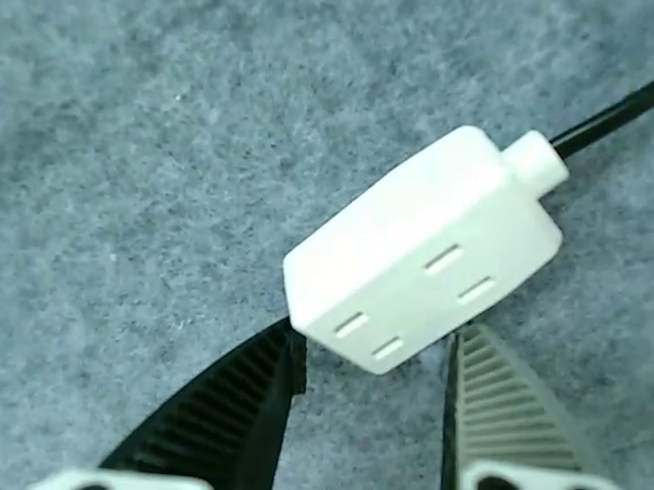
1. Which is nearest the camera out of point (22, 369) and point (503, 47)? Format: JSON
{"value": "point (503, 47)"}
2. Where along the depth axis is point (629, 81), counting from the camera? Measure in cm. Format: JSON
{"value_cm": 10}
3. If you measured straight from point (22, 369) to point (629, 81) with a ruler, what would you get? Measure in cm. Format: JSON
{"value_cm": 15}
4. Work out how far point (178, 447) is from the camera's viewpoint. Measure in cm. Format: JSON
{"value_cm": 9}
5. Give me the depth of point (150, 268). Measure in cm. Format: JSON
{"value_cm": 12}
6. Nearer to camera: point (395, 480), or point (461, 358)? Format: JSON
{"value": "point (461, 358)"}
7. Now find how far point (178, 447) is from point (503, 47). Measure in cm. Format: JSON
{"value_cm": 9}
